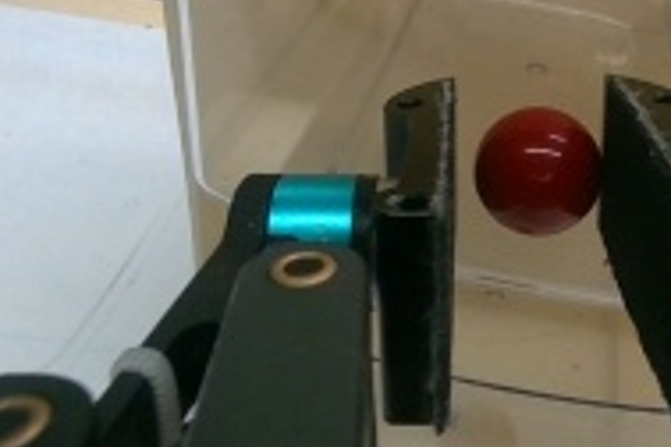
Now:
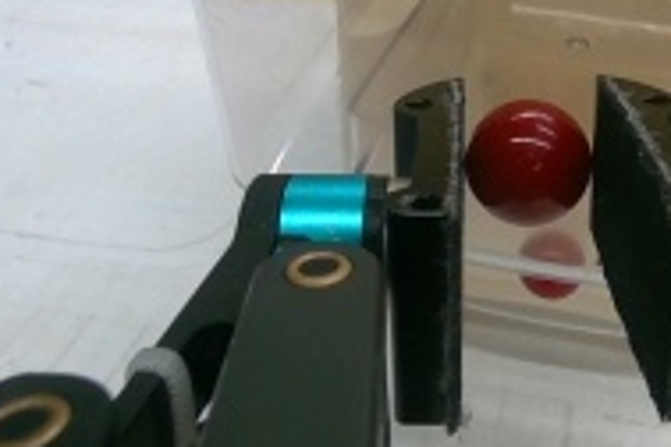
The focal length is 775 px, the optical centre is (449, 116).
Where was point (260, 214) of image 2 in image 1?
on the gripper
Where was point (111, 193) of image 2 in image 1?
out of view
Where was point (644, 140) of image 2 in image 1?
on the gripper
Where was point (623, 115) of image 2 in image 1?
on the gripper
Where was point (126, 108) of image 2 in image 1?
out of view
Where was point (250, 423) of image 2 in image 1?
on the gripper
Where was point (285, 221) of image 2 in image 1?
on the gripper
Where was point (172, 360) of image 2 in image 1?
on the gripper
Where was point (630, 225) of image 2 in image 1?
on the gripper
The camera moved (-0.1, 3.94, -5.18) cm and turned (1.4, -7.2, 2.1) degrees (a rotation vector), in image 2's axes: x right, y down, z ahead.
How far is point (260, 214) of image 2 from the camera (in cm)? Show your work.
Match in image 1: it moves with the camera, so can't triangulate
Estimated depth: about 8.4 cm
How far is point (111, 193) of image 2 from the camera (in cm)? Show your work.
Match in image 1: out of view, so can't triangulate
Estimated depth: about 30.5 cm
